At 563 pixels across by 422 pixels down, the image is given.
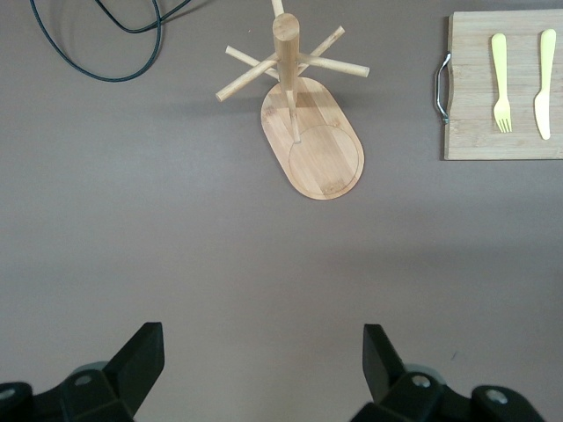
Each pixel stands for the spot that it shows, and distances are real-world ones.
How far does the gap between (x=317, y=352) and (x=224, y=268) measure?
231 mm

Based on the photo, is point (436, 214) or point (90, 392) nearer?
point (90, 392)

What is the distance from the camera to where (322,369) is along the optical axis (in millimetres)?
635

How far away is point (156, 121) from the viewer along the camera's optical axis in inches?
23.54

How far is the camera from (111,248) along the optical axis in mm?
621

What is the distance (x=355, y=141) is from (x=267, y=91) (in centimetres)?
17.4

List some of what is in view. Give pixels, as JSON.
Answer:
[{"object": "rack", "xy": [303, 122]}]

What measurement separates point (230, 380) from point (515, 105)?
699 mm

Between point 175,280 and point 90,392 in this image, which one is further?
point 175,280

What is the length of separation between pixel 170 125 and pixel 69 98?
0.606 feet

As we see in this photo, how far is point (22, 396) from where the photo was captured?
0.100 meters

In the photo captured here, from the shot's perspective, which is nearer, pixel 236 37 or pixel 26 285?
pixel 236 37

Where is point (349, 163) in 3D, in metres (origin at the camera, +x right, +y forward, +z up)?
(0.112, 0.587, 0.089)

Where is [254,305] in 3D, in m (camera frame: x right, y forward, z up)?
(-0.054, 0.626, -0.167)

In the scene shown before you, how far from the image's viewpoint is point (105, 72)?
0.592 meters

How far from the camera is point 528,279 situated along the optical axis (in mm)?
610

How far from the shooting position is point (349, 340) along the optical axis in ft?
2.061

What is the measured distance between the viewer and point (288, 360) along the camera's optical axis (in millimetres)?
635
